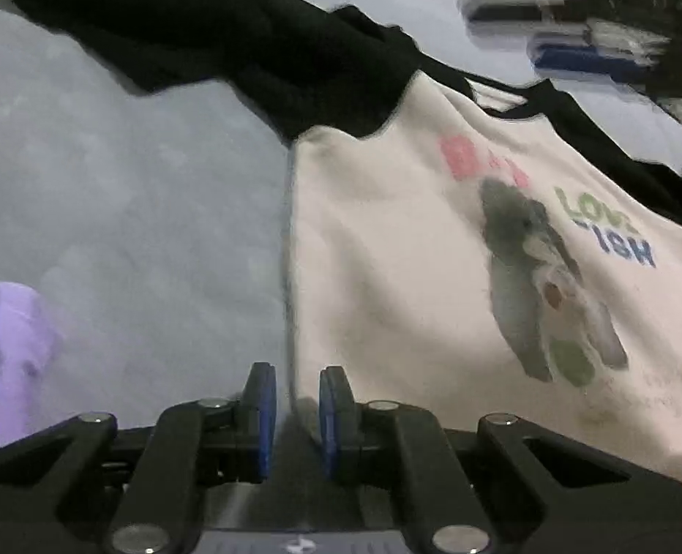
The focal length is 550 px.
In this image, the depth of the point at (x=578, y=502) is roughly 6.7 cm.
In this image, the depth of the point at (x=575, y=126) is roughly 42.1 cm.
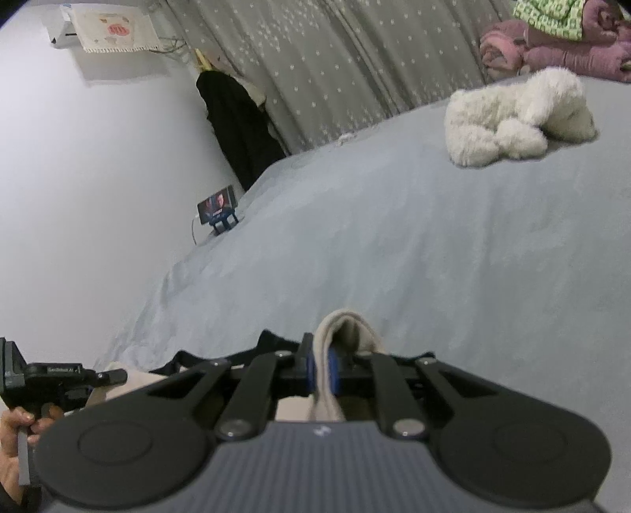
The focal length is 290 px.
In this image, the depth of the point at (x=233, y=38) is roughly 179.0 cm.
In this image, the depth of the point at (x=175, y=141) is roughly 176.2 cm.
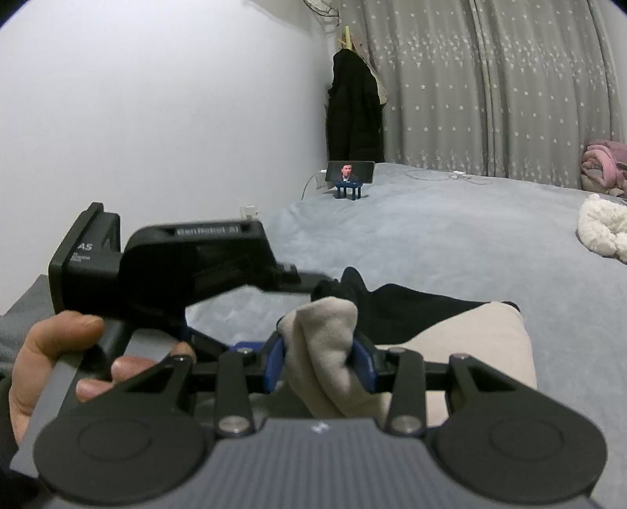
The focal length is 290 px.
In this image, the depth of the point at (x=484, y=126) is roughly 183.9 cm.
In this image, the depth of the point at (x=385, y=27) is roughly 179.7 cm.
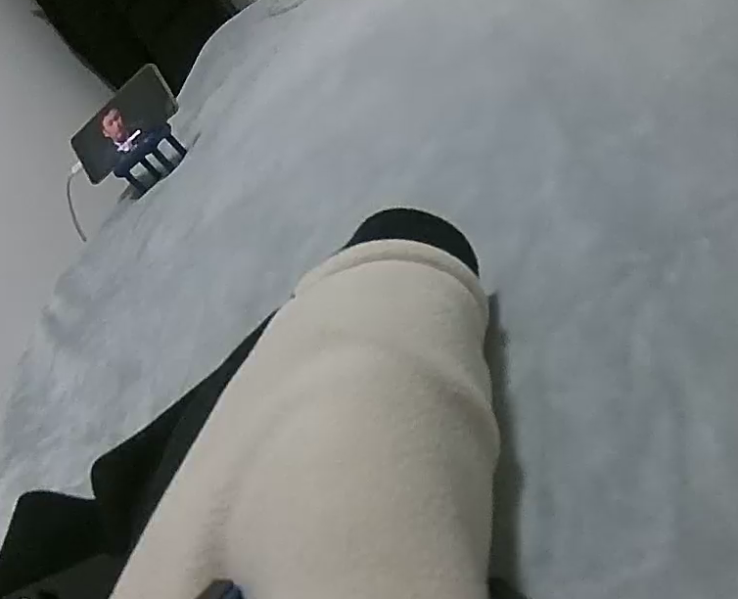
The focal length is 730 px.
In this image, the depth of the point at (x=221, y=344) is roughly 34.3 cm.
In this image, the depth of the point at (x=677, y=477) is roughly 13.6 cm.
